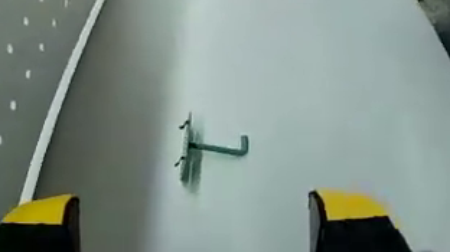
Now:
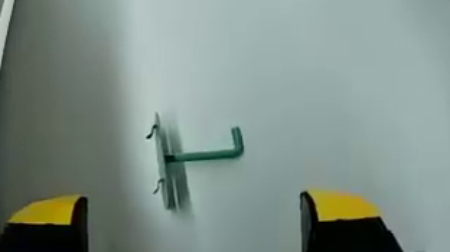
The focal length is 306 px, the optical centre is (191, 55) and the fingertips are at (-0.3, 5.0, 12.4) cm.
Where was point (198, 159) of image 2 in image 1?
[213, 150]
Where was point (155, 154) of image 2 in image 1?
[183, 140]
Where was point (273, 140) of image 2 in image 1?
[273, 148]
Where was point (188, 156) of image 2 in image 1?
[206, 146]
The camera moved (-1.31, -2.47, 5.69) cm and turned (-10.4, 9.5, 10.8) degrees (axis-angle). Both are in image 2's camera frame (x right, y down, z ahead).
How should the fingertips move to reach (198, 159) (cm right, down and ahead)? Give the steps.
Same point in image 1: (213, 150)
Lens distortion: small
Without the rotation = (213, 150) rotated by (10.4, -9.5, -10.8) degrees = (174, 91)
Shift in y = 91 - 159 = -68 px
Pixels from centre = 91 - 55 = 36 px
Depth = (focal length * move down - pixels from centre * move ahead) / shift = (306 * (-2.47) - 36 * 5.69) / (-68) = (-755.82 - 204.84) / (-68) = -960.66 / (-68) = 14.1 cm
Right of the camera: about 0.3 cm
Down from the camera: about 5.0 cm
From the fingertips = (right, down, depth) - fingertips = (0.3, 5.0, 14.1) - (-0.3, 5.0, 12.4) = (0.6, 0.0, 1.7) cm
Between the fingers? no
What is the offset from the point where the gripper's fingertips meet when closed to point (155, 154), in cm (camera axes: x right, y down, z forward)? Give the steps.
Same point in image 1: (183, 140)
Lens distortion: small
Without the rotation = (183, 140) rotated by (10.4, -9.5, -10.8) degrees = (144, 88)
Shift in y = 88 - 154 = -66 px
Pixels from centre = 88 - 55 = 33 px
Depth = (focal length * move down - pixels from centre * move ahead) / shift = (306 * (-2.47) - 33 * 5.69) / (-66) = (-755.82 - 187.77) / (-66) = -943.59 / (-66) = 14.3 cm
Right of the camera: about -1.7 cm
Down from the camera: about 4.8 cm
From the fingertips = (right, down, depth) - fingertips = (-1.7, 4.8, 14.3) - (-0.3, 5.0, 12.4) = (-1.4, -0.2, 1.9) cm
Between the fingers? no
